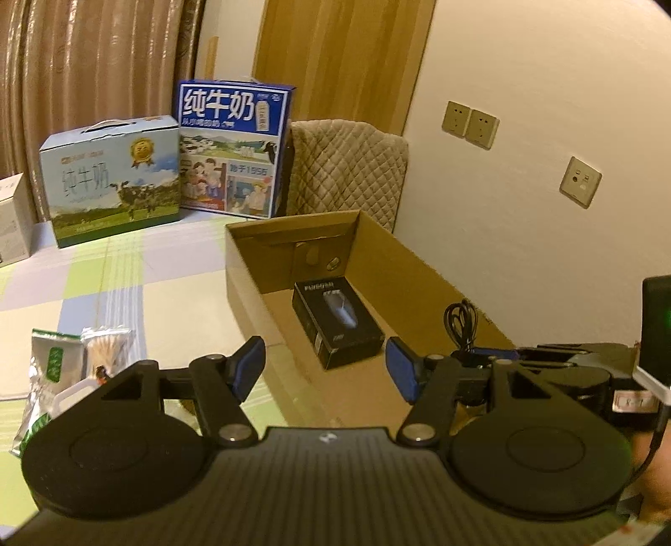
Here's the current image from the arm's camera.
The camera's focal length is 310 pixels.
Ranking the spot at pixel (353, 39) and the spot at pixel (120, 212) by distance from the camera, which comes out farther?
The spot at pixel (353, 39)
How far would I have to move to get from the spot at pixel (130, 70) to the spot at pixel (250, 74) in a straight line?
33.9 inches
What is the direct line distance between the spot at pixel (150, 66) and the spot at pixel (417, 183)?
47.6 inches
